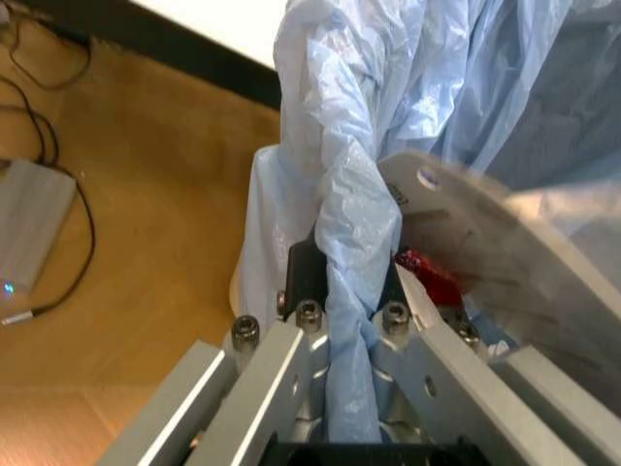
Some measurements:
d(point (x=239, y=118), point (x=101, y=405)) (centimeters) = 91.9
sensor-to-point (x=320, y=97) distance (centimeters) = 11.2
camera depth of point (x=73, y=149) (centimeters) = 92.2
point (x=68, y=94) z distance from camera (centimeters) = 98.1
